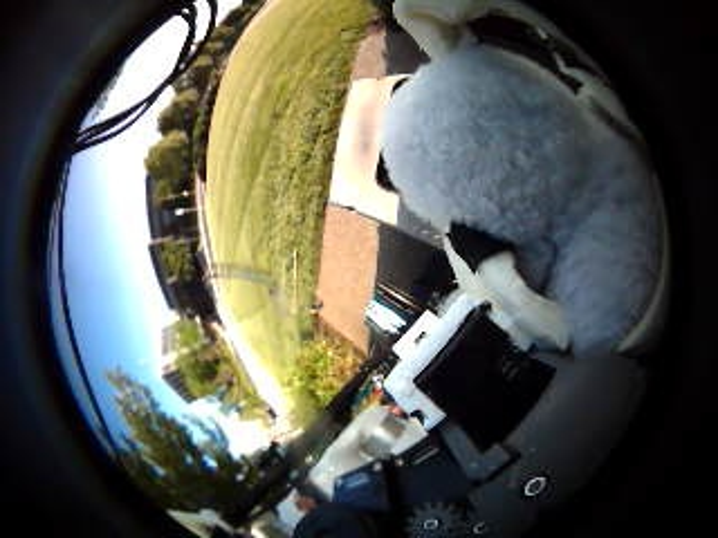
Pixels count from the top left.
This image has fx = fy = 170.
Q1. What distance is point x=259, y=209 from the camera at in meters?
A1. about 2.62 m

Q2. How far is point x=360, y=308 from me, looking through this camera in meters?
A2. about 1.65 m

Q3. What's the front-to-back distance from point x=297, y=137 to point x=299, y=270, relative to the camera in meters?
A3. about 0.61 m

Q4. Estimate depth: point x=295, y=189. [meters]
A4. about 1.79 m

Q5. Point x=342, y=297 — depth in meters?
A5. about 1.78 m

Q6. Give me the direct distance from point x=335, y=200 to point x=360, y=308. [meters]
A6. about 1.16 m

